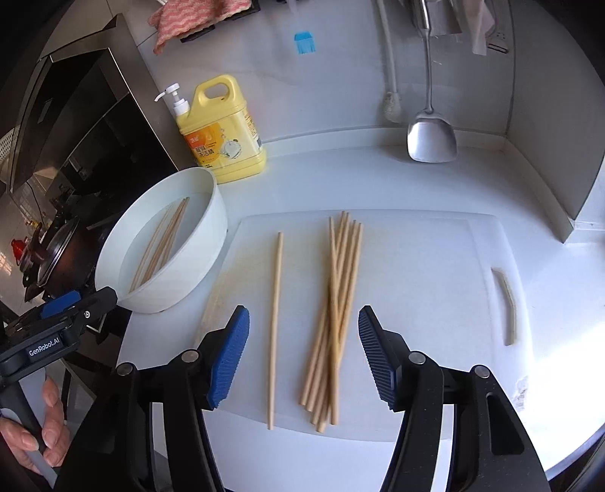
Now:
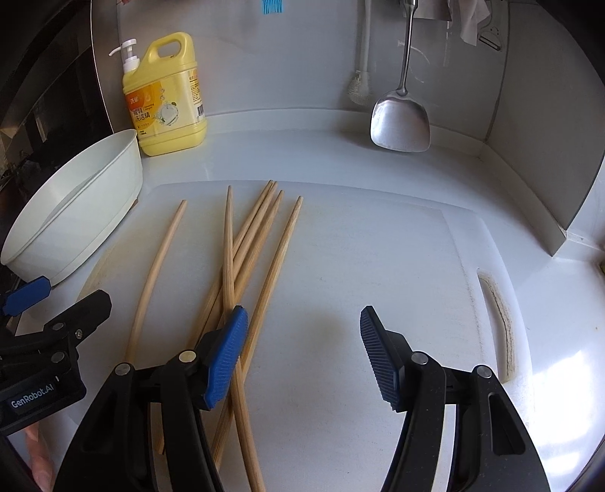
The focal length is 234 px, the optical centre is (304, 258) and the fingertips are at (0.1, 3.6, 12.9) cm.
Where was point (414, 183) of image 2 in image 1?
[448, 194]
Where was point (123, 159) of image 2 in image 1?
[215, 199]
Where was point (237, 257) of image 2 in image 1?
[336, 278]
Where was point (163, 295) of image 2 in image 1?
[286, 312]
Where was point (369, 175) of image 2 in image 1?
[412, 192]
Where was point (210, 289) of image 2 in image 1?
[322, 306]
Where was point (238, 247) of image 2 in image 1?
[336, 270]
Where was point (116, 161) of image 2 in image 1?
[212, 203]
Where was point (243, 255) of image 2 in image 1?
[340, 276]
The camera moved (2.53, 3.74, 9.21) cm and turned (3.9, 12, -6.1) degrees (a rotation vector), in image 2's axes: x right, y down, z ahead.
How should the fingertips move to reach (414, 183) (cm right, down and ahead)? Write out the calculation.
Same point in image 1: (448, 194)
Lens distortion: significant, but it mostly cancels in the depth
Without the rotation = (448, 194) rotated by (-3.9, -12, 6.1) degrees = (390, 228)
Parallax in y = 228 - 183 = 45 px
Pixels from centre = 228 - 258 = -30 px
Depth = (focal length * move down - pixels from centre * move ahead) / parallax = (234 * 3.74 - (-30) * 9.21) / 45 = (875.16 - (-276.3)) / 45 = 1151.46 / 45 = 25.6 cm
Right of the camera ≈ 13.8 cm
Down from the camera ≈ -9.3 cm
Offset = (right, down, depth) - fingertips = (13.8, -9.3, 25.6) - (0.1, 3.6, 12.9) = (13.7, -12.9, 12.7) cm
Would closing now pinch that exact spot? no
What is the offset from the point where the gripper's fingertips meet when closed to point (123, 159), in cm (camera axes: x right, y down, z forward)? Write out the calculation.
Same point in image 1: (215, 199)
Lens distortion: too large to triangulate
Depth ≈ 18.6 cm
Right of the camera ≈ -20.3 cm
Down from the camera ≈ -11.2 cm
Offset = (right, down, depth) - fingertips = (-20.3, -11.2, 18.6) - (0.1, 3.6, 12.9) = (-20.4, -14.8, 5.7) cm
Would closing now pinch that exact spot? no
